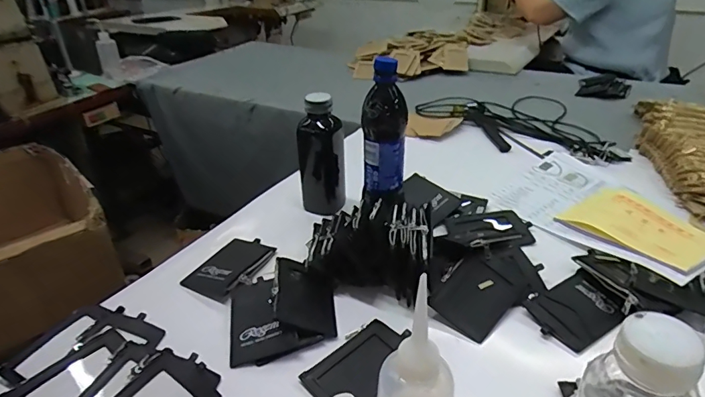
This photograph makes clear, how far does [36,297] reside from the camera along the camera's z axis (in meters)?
1.071

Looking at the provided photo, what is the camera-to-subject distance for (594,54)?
1.618 m

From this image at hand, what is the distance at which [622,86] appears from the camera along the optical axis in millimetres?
1192

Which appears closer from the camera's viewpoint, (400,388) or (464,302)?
(400,388)

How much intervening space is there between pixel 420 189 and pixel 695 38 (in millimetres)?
1570

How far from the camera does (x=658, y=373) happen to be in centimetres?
23.4

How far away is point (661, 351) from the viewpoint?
23.6 centimetres

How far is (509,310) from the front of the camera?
1.692ft

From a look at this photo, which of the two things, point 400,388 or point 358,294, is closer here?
point 400,388

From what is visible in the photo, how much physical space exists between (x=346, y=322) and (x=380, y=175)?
214 millimetres

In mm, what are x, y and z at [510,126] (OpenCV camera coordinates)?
(355, -161, 1014)

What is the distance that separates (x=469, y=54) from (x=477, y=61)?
0.177 feet

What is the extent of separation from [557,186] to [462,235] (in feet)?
0.785

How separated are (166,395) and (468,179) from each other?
569 millimetres

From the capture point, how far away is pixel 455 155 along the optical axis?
0.880 metres

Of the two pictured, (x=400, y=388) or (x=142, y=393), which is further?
(x=142, y=393)

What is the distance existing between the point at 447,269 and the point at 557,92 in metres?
0.907

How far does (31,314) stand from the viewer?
108.4 centimetres

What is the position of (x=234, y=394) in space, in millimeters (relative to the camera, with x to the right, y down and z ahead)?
(-114, 188, 435)

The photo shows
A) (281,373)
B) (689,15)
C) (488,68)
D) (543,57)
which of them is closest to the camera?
(281,373)

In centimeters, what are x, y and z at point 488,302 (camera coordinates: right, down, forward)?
(15.7, 12.0, 52.3)

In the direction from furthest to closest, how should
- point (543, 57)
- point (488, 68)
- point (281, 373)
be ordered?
point (543, 57), point (488, 68), point (281, 373)

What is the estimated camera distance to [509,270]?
0.543 meters
